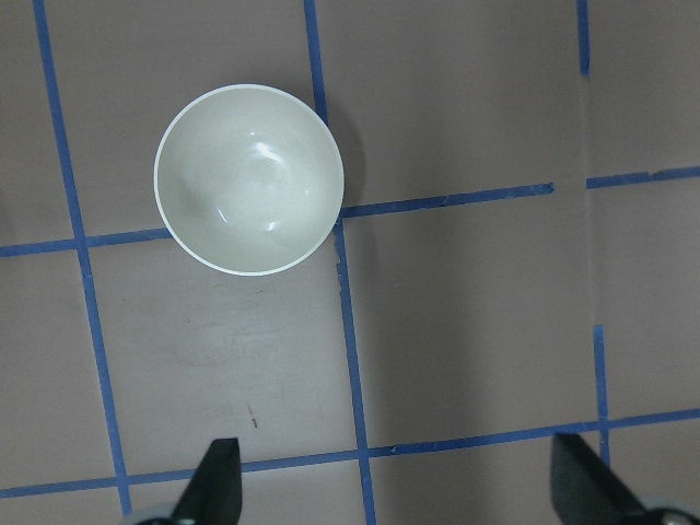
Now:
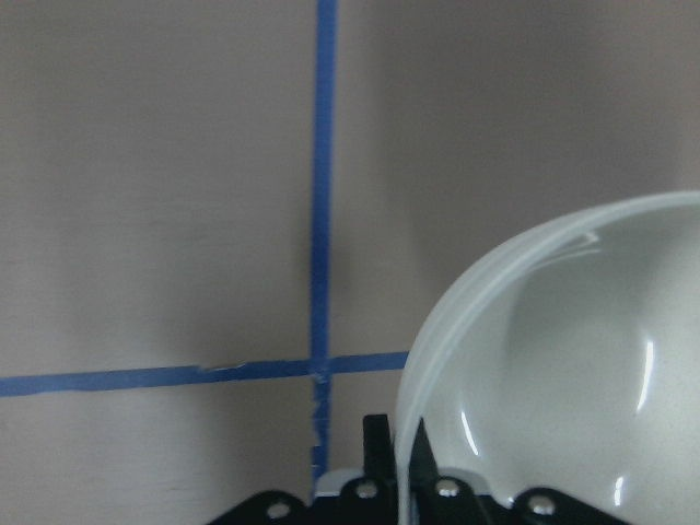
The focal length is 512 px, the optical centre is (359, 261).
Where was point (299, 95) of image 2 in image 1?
[322, 32]
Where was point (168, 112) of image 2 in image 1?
[251, 51]
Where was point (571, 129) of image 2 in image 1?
[494, 31]
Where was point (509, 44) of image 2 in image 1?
out of view
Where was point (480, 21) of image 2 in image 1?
out of view
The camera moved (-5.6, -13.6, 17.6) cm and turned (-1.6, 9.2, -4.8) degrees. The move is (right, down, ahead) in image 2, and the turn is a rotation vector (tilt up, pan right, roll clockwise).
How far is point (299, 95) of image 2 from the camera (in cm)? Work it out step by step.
In image 1: (322, 32)
Lens distortion: small
Without the rotation = (322, 32) rotated by (1.6, -9.2, 4.8) degrees = (258, 3)
Shift in y = 3 - 95 = -92 px
Pixels from centre = 3 - 261 = -258 px
Depth = (focal length * move down - pixels from centre * move ahead) / shift = (512 * (-13.6) - (-258) * 17.6) / (-92) = (-6963.2 - (-4540.8)) / (-92) = -2422.4 / (-92) = 26.3 cm
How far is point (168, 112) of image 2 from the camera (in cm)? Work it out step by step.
In image 1: (251, 51)
Lens distortion: small
Without the rotation = (251, 51) rotated by (1.6, -9.2, 4.8) degrees = (180, 11)
Shift in y = 11 - 112 = -101 px
Pixels from centre = 11 - 261 = -250 px
Depth = (focal length * move down - pixels from centre * move ahead) / shift = (512 * (-13.6) - (-250) * 17.6) / (-101) = (-6963.2 - (-4400)) / (-101) = -2563.2 / (-101) = 25.4 cm
